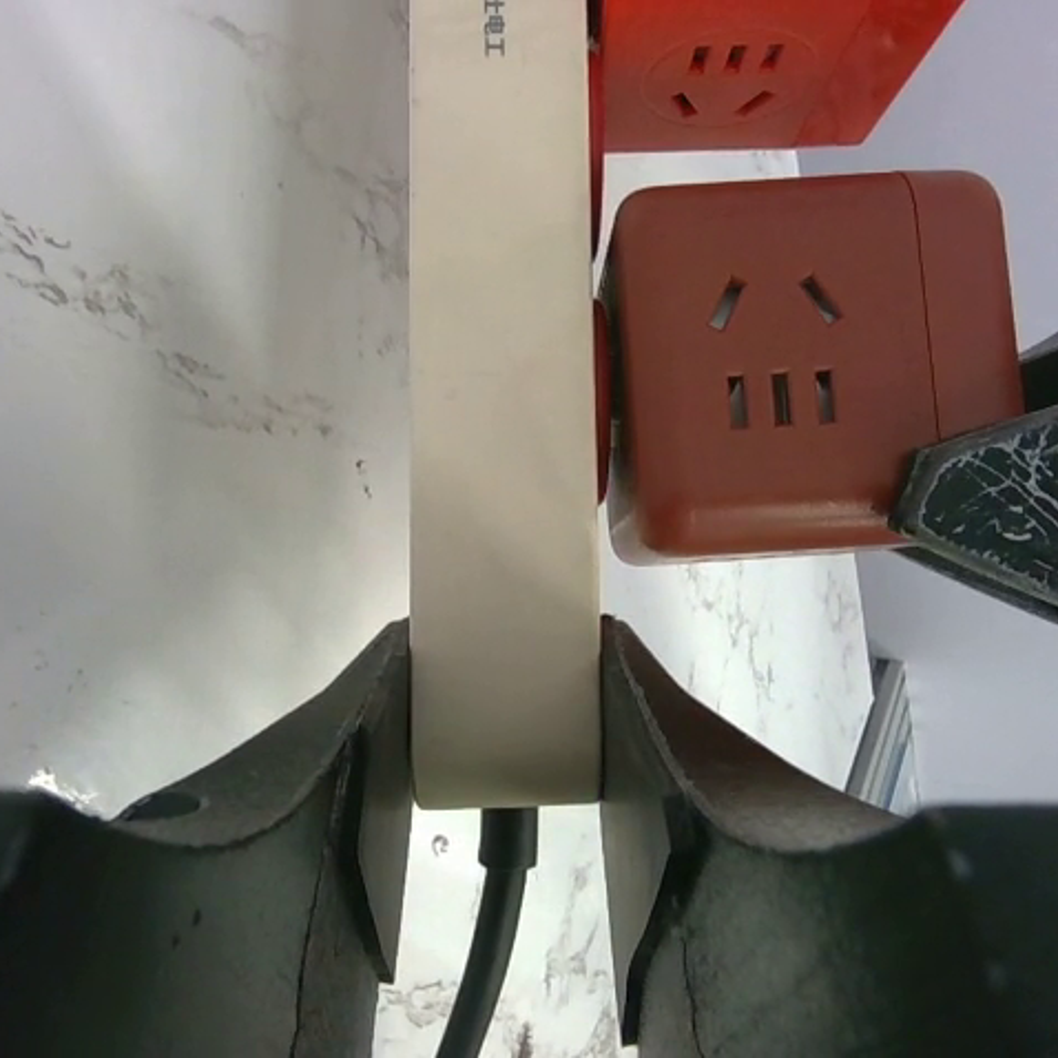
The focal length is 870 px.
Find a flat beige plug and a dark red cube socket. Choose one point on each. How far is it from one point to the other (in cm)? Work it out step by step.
Flat beige plug: at (501, 372), depth ≈ 12.8 cm
Dark red cube socket: at (800, 361), depth ≈ 12.6 cm
Gap in the image plane ≈ 4.3 cm
Depth gap = 12.8 − 12.6 = 0.2 cm
Total distance = √(gap in the image plane² + depth gap²) = √(4.3² + 0.2²) = 4.3 cm
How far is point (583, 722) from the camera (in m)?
0.132
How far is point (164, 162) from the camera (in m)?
0.146
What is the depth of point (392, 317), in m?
0.193
